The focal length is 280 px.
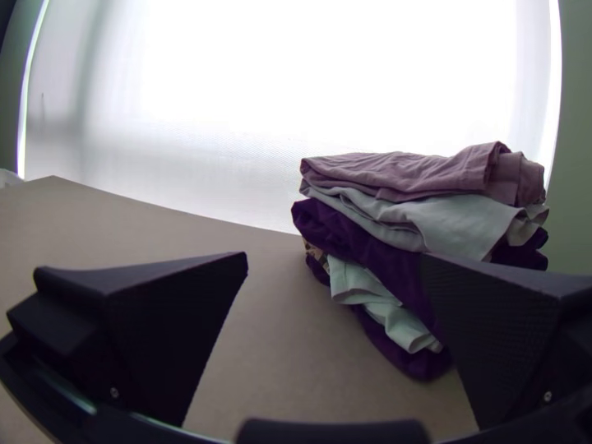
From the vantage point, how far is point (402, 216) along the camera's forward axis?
24.8 centimetres

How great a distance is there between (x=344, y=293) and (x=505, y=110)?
2.016 ft

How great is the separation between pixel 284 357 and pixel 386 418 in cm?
11.4

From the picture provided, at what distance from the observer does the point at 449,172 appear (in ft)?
0.803

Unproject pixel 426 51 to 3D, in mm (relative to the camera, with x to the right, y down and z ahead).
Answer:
(292, -390, 511)

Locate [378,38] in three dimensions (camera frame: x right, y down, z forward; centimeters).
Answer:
(17.7, -41.4, 52.0)

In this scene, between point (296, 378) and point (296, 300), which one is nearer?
point (296, 378)

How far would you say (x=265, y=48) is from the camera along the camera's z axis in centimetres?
56.5

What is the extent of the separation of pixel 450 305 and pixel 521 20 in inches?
33.26

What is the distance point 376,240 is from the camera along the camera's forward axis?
0.973ft

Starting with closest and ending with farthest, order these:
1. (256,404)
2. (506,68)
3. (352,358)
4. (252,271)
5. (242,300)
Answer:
(256,404), (352,358), (242,300), (252,271), (506,68)

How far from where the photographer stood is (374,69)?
1.796 ft

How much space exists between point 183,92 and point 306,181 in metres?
0.444

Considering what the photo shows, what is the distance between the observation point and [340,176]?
360 mm

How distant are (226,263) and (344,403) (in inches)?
7.51

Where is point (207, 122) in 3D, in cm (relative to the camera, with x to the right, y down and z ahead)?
(-22.3, -23.5, 64.1)

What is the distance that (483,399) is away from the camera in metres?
0.056

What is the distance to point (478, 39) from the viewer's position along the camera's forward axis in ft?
1.547

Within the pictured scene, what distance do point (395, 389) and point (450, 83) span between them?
2.067 feet

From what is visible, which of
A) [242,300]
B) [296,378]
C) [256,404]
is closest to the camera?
[256,404]

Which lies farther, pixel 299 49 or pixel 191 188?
pixel 191 188

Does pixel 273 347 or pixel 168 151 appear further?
pixel 168 151

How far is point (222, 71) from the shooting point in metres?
0.595
